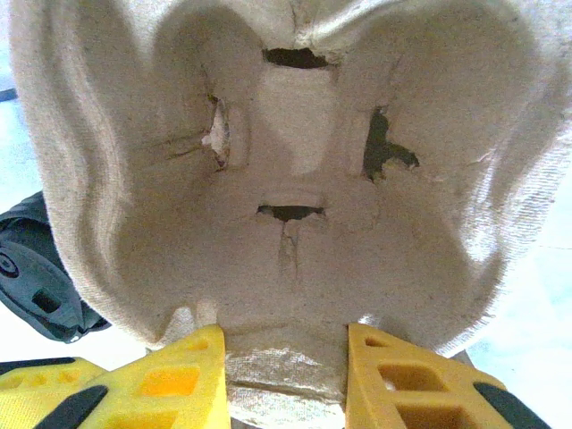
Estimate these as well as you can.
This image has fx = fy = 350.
closer to camera: point (x=126, y=48) or point (x=200, y=212)? point (x=126, y=48)
Given 240 mm, is point (x=402, y=167) nearer the camera than that? yes
In this picture, how far from the camera is point (x=173, y=351)? 77 mm
what depth is point (x=113, y=205) at 77 mm
Point (x=350, y=412) and point (x=243, y=48): distance? 94 mm
Could you tell me how far apart point (x=113, y=205) and point (x=402, y=167) really are? 75 mm
